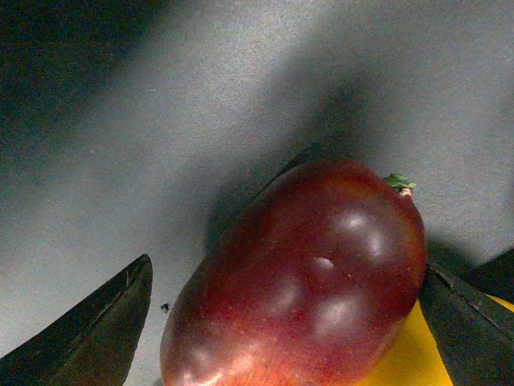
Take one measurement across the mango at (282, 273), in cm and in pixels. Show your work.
Actual size ≈ 6.8 cm
Edge pixels: (195, 273), (424, 273)
Size in pixels = 424 − 195 = 229 px
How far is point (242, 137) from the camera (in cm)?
11.9
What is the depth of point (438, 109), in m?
0.109
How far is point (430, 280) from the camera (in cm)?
9.2
